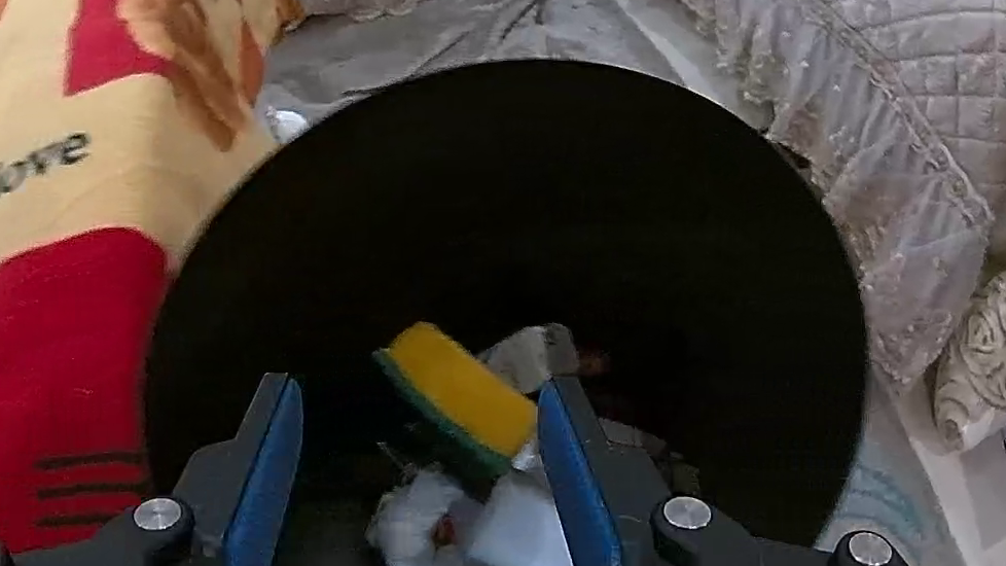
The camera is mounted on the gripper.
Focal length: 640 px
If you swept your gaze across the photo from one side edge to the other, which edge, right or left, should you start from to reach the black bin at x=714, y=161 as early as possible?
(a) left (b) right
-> (b)
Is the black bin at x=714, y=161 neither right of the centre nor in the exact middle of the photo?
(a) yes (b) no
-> (b)
